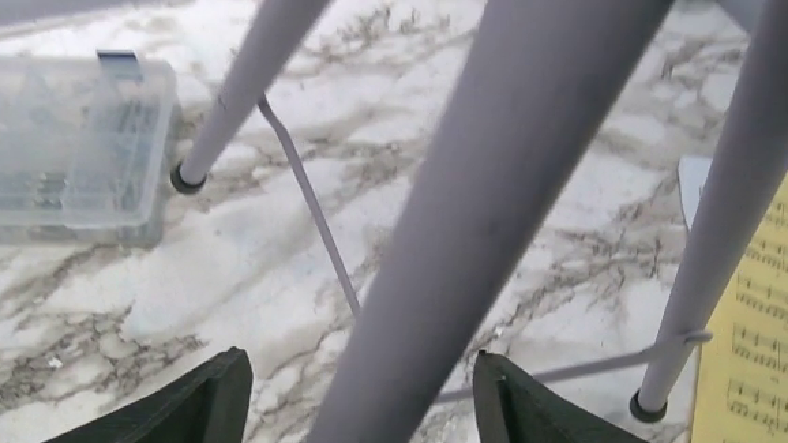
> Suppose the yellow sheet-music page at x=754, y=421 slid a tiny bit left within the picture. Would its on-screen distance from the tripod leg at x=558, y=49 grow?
No.
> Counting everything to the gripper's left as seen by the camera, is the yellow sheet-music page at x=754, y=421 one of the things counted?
No.
